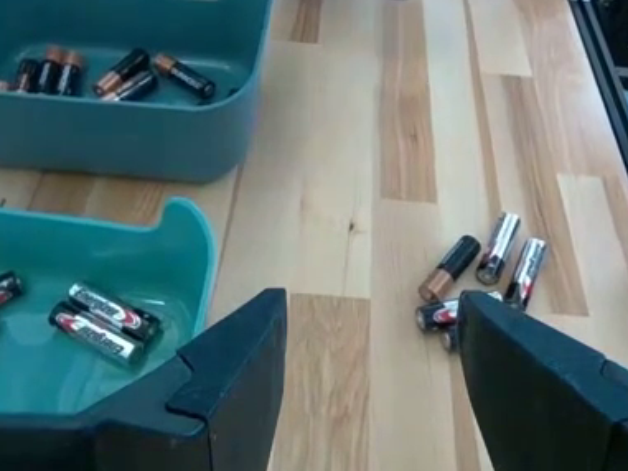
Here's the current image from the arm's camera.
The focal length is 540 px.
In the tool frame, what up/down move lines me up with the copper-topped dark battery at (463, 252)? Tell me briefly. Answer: It's 6.8 centimetres down.
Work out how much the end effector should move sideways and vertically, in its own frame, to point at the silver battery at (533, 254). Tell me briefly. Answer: Move 11.2 centimetres right and 7.0 centimetres down.
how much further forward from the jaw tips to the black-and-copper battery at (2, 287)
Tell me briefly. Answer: 15.8 centimetres in the pointing direction.
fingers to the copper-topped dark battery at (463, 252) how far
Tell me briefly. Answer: approx 22.0 centimetres
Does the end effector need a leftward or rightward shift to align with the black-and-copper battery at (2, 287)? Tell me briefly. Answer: Easy: left.
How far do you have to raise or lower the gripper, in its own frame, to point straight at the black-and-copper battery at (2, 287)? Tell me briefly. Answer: Go 7.2 centimetres down.
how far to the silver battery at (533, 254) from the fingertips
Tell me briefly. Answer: 23.9 centimetres in a straight line.
